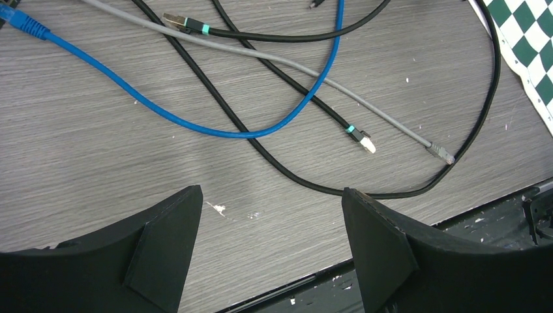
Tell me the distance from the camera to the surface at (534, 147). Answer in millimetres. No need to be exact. 427
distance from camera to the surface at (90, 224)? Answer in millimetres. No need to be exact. 247
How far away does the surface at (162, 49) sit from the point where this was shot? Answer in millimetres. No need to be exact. 266
